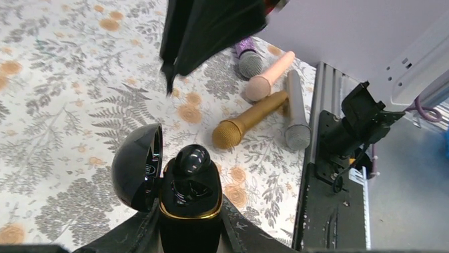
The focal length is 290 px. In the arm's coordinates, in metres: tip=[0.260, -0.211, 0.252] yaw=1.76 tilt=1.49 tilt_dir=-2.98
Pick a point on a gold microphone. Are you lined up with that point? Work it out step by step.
Gold microphone: at (229, 133)
Going straight down, the gripper lands at: (189, 199)
Gap right in the picture ≈ 0.121 m
Gap up in the picture ≈ 0.240 m
Picture right, in the arm's axes = (cos(yaw), sin(yaw)) = (cos(1.76), sin(1.76)) = (-0.188, 0.982)
Picture up, in the arm's axes = (-sin(yaw), cos(yaw)) = (-0.982, -0.188)
Move = gap right * picture right + gap up * picture up = 0.121 * (-0.188, 0.982) + 0.240 * (-0.982, -0.188) = (-0.258, 0.074) m
New position = tip + move = (0.260, -0.211) + (-0.258, 0.074) = (0.002, -0.137) m
Distance to move = sqrt((-0.258)^2 + 0.074^2) = 0.268 m
Lined up (within 0.02 m)? 0.268 >= 0.02, so no
